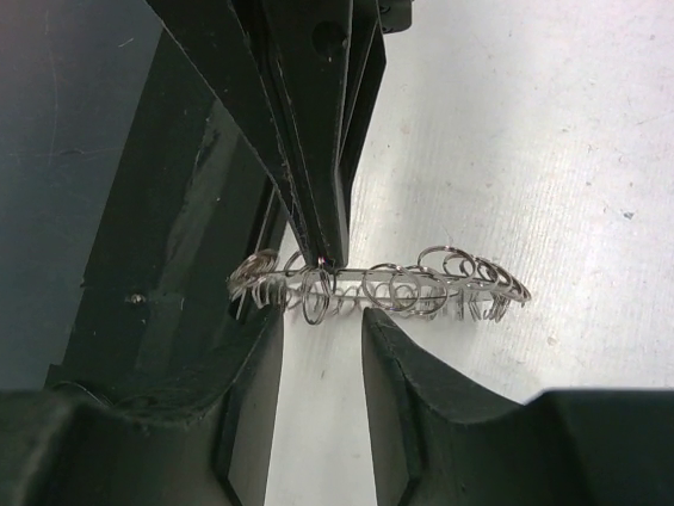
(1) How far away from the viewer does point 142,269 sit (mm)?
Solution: The camera is 367 millimeters from point 142,269.
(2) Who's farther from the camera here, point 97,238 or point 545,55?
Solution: Point 97,238 sits farther back.
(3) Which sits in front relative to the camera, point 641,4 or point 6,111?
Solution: Looks like point 641,4.
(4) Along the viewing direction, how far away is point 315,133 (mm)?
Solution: 125 millimeters.
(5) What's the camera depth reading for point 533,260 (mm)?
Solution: Looks like 307 millimeters.
